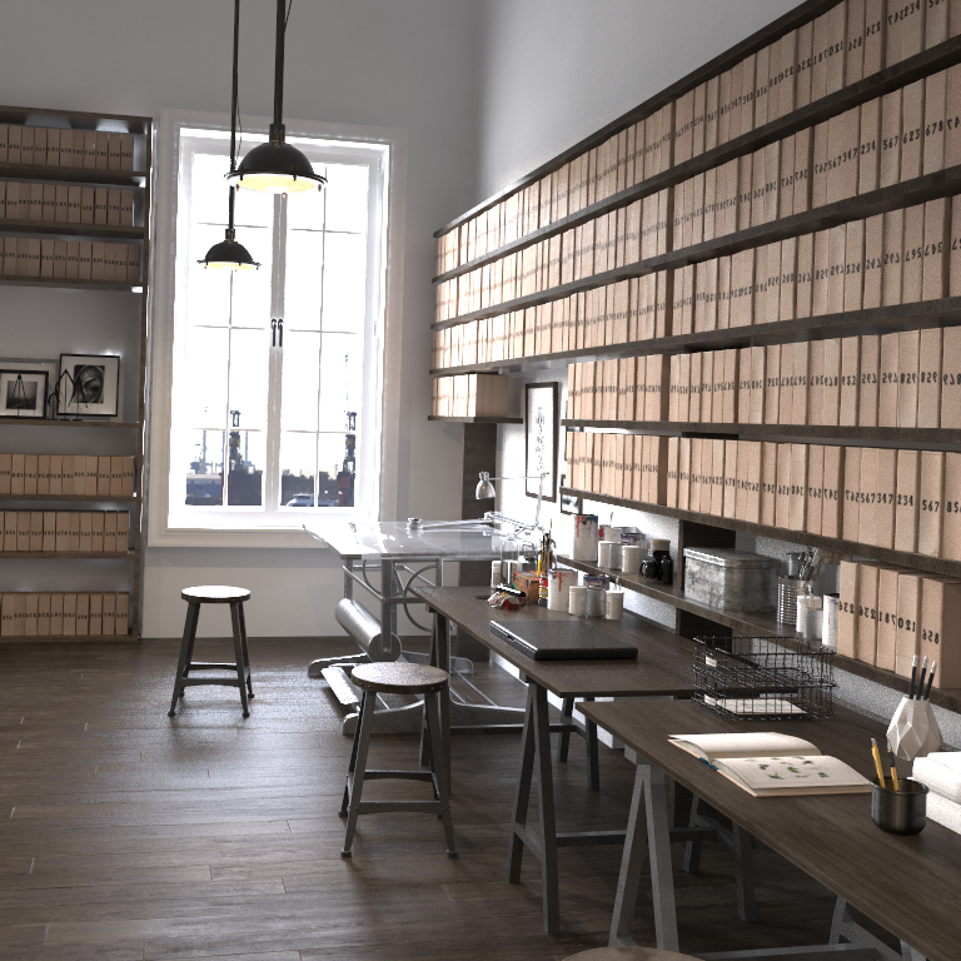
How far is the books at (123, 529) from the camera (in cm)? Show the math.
Endpoints: (123, 511), (122, 552)
Actual size ≈ 23.9 cm
Size in pixels = √((123 - 122)² + (552 - 511)²) = 41 px
Focal length ≈ 1110 px
Depth = focal length × actual size / size in pixels = 1110 × 23.9 / 41 = 647.0 cm
